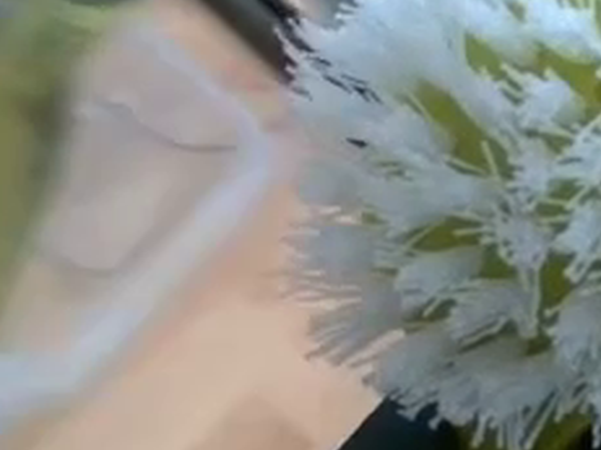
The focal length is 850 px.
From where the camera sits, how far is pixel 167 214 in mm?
404

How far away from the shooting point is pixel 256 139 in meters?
0.350

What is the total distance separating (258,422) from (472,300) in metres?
0.394

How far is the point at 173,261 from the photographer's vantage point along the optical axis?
27.8 cm

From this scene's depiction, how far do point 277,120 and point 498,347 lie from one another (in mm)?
600

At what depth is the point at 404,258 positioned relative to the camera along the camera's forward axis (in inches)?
2.68

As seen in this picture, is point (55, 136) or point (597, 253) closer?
point (597, 253)

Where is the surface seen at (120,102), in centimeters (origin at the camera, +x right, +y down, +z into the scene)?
(-7.6, -5.3, 38.1)

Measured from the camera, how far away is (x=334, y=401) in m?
0.485

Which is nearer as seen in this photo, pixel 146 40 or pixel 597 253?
pixel 597 253

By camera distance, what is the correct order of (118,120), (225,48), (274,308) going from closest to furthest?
1. (118,120)
2. (274,308)
3. (225,48)

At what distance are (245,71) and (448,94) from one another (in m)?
0.630

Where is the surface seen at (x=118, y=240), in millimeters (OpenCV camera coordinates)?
(-88, 8, 431)

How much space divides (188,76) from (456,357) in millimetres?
307

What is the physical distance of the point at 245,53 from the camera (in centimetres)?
70.2

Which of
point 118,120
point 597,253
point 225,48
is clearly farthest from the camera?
point 225,48

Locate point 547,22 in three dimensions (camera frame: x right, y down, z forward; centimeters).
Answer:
(1.9, -1.6, 6.4)

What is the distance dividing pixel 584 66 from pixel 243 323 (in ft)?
1.434

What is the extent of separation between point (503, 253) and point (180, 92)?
313 millimetres

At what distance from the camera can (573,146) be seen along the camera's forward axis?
0.208ft

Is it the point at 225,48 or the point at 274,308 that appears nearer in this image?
the point at 274,308

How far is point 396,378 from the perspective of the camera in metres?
0.070

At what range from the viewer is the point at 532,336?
6.7 centimetres
